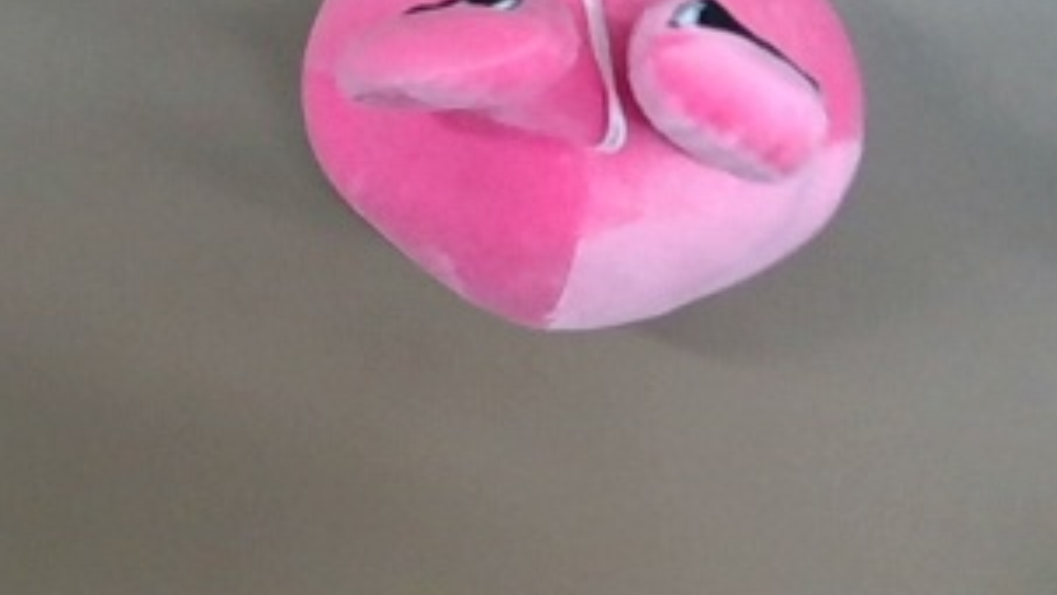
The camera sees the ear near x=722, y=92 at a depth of 13.5 in.
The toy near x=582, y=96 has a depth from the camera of 14.9 in.
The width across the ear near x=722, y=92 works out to 1.3 in.
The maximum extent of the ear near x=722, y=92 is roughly 2.3 in.
